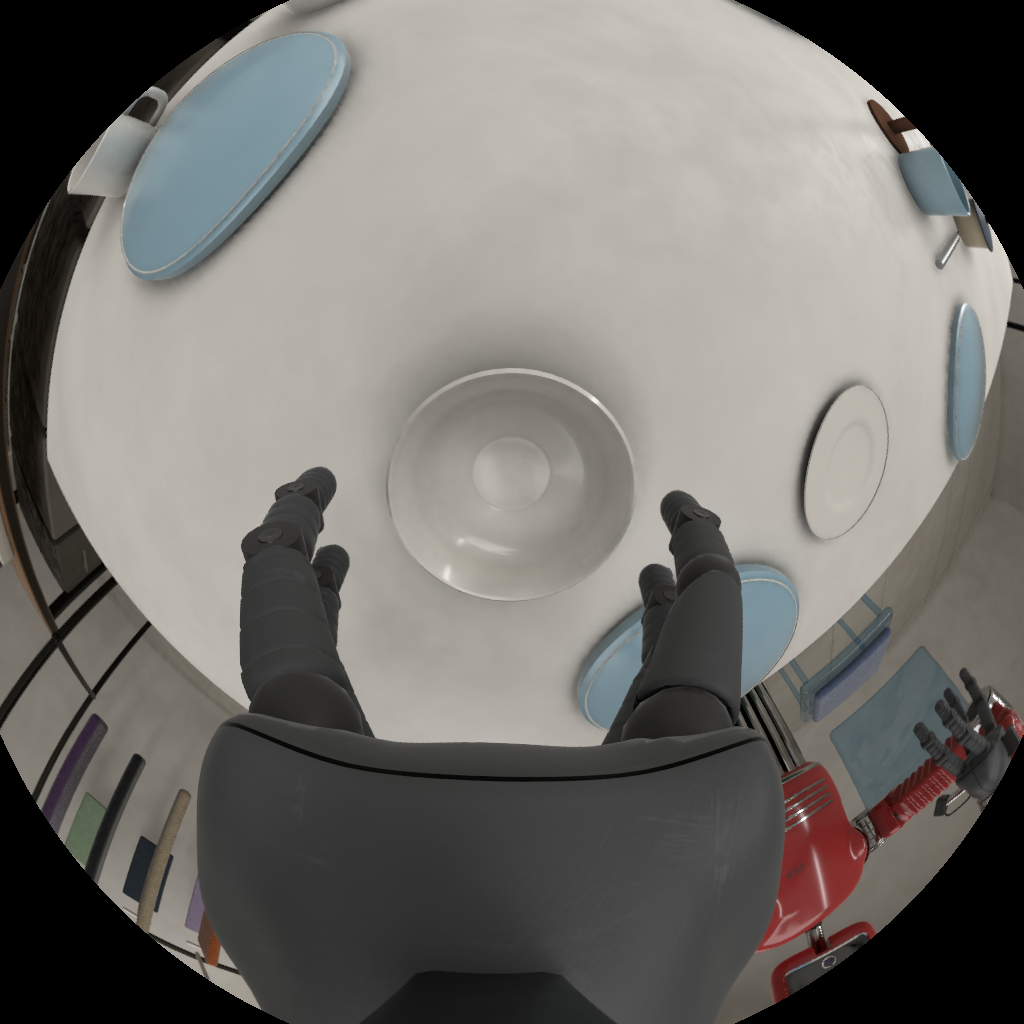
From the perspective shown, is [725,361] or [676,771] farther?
[725,361]

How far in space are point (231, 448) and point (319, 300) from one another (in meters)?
0.125

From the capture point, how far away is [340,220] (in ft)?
0.407

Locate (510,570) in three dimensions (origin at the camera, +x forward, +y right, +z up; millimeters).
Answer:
(192, -1, -34)

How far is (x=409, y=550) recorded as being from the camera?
164 mm

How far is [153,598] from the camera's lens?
0.840 ft

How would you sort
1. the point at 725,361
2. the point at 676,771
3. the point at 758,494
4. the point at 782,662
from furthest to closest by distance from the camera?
the point at 782,662 > the point at 758,494 > the point at 725,361 > the point at 676,771

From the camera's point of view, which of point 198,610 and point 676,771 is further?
point 198,610

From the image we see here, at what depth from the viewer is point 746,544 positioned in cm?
22.2

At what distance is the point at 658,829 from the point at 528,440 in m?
0.175

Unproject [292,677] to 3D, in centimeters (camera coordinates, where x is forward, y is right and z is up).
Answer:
(3.8, -3.2, -2.4)

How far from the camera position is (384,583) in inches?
9.09

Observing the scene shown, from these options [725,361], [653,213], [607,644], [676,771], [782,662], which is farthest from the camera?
[782,662]

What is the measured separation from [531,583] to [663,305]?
0.176 metres

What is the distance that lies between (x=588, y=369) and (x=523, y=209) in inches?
3.94

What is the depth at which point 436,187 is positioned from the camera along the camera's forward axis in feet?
0.394

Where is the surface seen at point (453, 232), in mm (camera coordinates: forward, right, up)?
(134, -31, 149)

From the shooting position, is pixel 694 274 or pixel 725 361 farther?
pixel 725 361

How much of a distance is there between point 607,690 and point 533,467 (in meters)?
0.215

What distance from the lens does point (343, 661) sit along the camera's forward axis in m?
0.274

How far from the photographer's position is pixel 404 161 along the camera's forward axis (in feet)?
0.359

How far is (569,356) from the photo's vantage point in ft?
0.548

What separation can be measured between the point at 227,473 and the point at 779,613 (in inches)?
19.17
